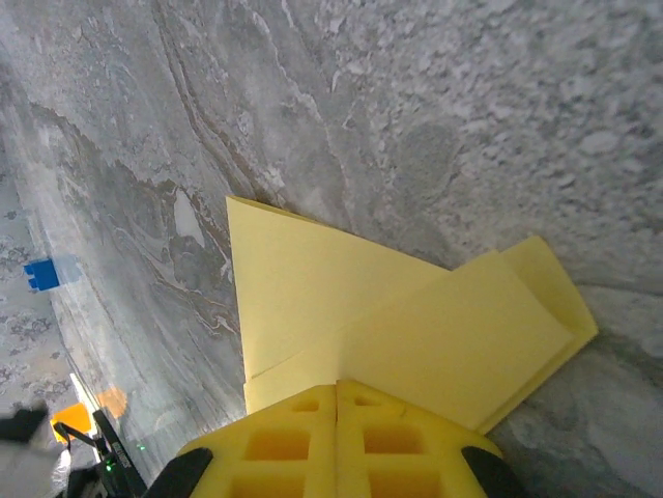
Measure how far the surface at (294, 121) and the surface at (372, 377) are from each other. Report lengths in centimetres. 5.4
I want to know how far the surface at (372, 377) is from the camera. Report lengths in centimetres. 8.3
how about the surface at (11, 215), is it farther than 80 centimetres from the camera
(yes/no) No
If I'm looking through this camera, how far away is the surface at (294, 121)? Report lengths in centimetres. 8.2
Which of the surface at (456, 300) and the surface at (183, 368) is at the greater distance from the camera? surface at (183, 368)
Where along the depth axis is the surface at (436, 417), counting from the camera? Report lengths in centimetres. 7.3
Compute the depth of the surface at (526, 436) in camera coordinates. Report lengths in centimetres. 6.2
